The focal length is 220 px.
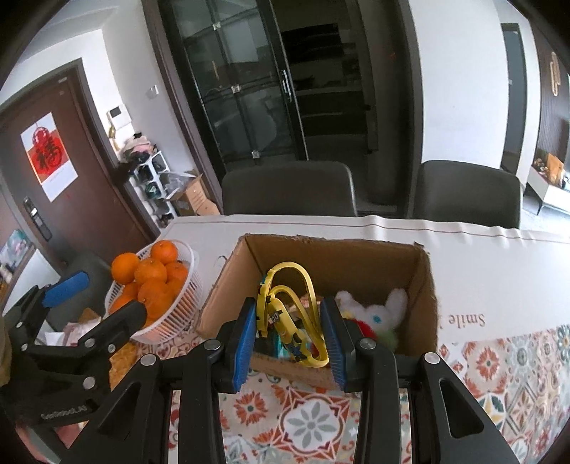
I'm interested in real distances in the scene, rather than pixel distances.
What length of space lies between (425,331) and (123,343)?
0.241 m

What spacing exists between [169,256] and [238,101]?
4.017 ft

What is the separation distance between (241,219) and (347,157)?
7.019 feet

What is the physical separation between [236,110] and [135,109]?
92.8 centimetres

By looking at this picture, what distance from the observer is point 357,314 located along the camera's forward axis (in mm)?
261

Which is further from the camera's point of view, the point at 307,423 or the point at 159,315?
the point at 159,315

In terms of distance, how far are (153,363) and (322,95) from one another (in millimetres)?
3218

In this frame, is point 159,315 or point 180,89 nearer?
point 159,315

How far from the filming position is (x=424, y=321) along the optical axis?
182 millimetres

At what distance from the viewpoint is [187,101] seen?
1.203 metres

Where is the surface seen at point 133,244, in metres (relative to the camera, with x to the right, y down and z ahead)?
(-1.461, -0.014, 1.694)

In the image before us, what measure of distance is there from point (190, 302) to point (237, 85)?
4.419 ft

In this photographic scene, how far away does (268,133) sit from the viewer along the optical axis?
4.330ft

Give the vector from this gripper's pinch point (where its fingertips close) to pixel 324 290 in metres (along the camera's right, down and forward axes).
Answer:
(0.053, 0.030, 0.195)

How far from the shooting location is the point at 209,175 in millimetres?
1601

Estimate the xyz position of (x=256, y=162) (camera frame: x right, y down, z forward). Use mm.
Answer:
(-231, -606, 1513)

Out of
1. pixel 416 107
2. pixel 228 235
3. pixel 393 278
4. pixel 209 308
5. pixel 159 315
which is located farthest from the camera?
pixel 416 107

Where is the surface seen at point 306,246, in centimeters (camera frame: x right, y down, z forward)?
(2.2, 0.1, 26.9)

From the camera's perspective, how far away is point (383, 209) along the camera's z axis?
1607 millimetres

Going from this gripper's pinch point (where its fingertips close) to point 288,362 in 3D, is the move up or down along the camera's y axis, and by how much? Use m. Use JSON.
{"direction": "down", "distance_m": 0.060}

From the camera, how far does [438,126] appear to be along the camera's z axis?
858 millimetres

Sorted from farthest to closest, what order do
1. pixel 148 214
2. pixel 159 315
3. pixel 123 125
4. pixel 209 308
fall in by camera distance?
pixel 148 214 → pixel 123 125 → pixel 159 315 → pixel 209 308

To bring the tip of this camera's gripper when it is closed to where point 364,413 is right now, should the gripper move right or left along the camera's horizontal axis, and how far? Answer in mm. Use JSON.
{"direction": "right", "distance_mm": 22}

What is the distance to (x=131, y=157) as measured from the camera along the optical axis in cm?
127.9

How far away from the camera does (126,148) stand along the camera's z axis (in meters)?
1.293

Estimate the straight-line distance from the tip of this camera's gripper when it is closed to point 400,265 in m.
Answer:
0.175

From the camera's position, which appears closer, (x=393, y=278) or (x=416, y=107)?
(x=393, y=278)
